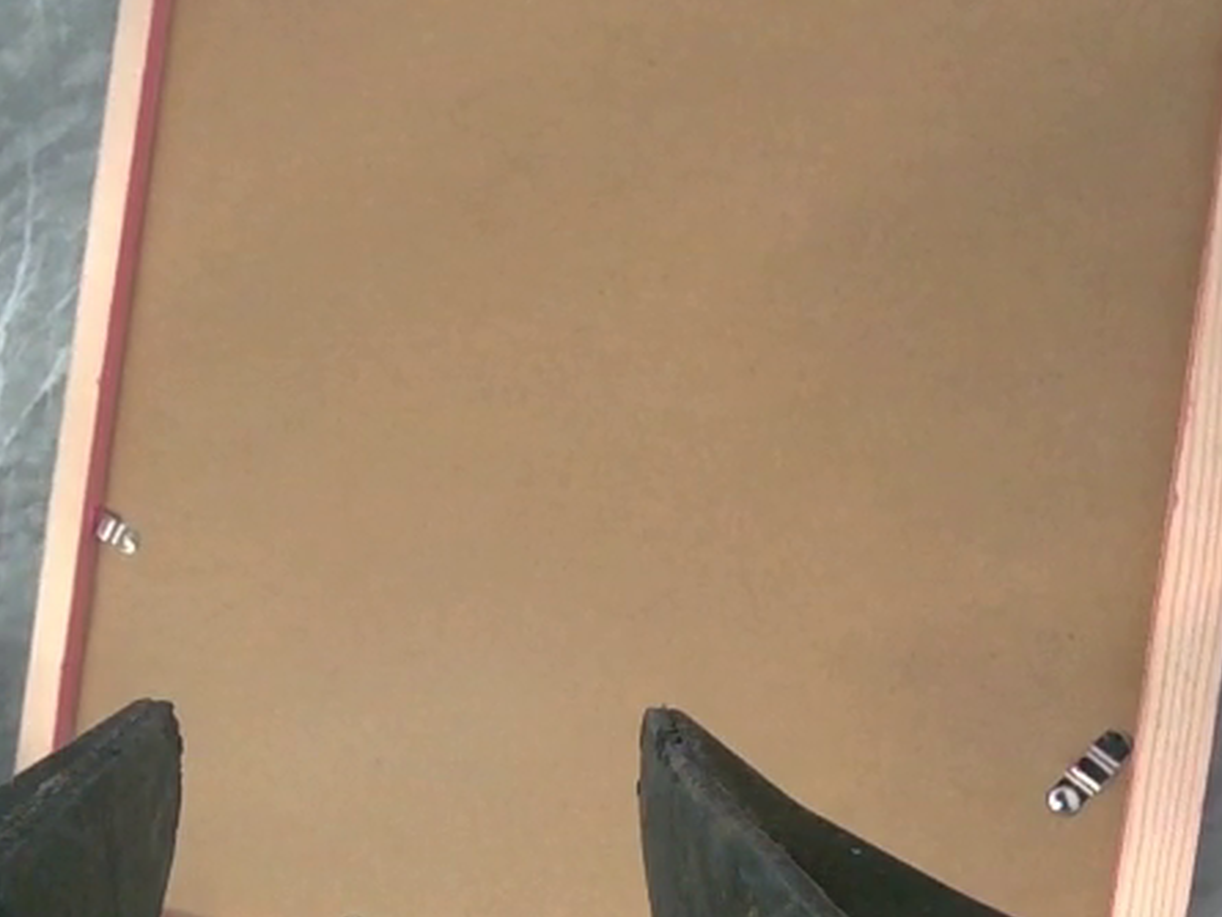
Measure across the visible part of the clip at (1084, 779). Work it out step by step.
Real size: about 2.5 cm
Edges: (1054, 813), (1125, 736)
Size in the image = sqrt((1125 - 1054)^2 + (813 - 736)^2) = 105 px
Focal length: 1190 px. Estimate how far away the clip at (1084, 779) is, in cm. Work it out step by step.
Distance = focal length * real size / size in the image = 1190 * 2.5 / 105 = 28.3 cm
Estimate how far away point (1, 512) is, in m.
0.444
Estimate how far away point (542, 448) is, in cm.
34.8
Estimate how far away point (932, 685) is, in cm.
30.8
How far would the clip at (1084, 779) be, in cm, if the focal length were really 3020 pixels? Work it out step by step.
Distance = focal length * real size / size in the image = 3020 * 2.5 / 105 = 71.9 cm
